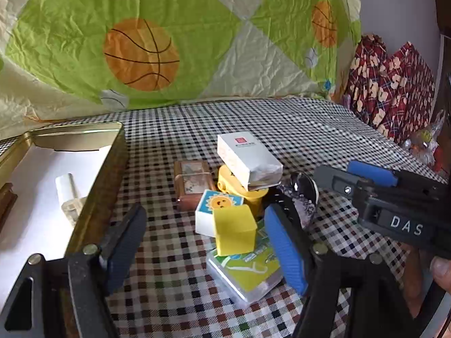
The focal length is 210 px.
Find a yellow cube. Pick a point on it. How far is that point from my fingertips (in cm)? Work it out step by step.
Where the fingertips would meet: pixel (204, 208), depth ≈ 13.1 cm
Yellow cube: pixel (236, 227), depth ≈ 13.5 cm
Forward = object depth - fingertip depth = 13.5 - 13.1 = 0.4 cm
Right of the fingertips ≈ 2.2 cm
Down from the fingertips ≈ 1.6 cm
Distance = √(forward² + right² + down²) = √(0.4² + 2.2² + 1.6²) = 2.7 cm
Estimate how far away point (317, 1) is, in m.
0.425
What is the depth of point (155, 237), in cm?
18.0
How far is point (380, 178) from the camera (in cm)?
14.4
